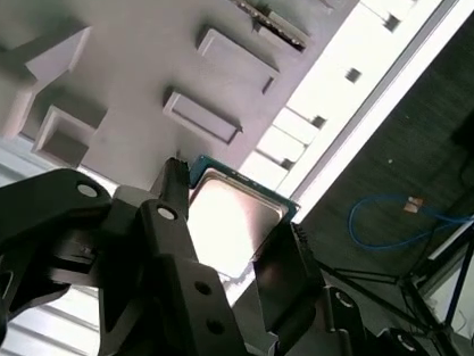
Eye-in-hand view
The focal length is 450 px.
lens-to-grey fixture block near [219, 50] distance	30 cm
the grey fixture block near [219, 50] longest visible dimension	6 cm
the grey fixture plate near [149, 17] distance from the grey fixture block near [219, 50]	5 cm
